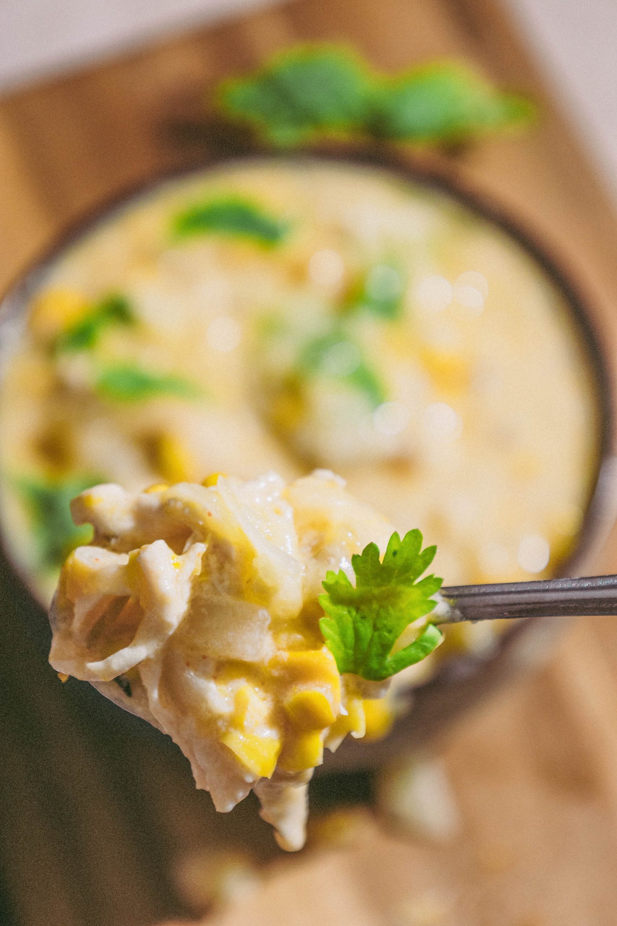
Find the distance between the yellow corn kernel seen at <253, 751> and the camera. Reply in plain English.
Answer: Its depth is about 209 mm.
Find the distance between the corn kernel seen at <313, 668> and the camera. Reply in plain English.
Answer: Its depth is about 210 mm.
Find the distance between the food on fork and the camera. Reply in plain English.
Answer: Its depth is about 211 mm.
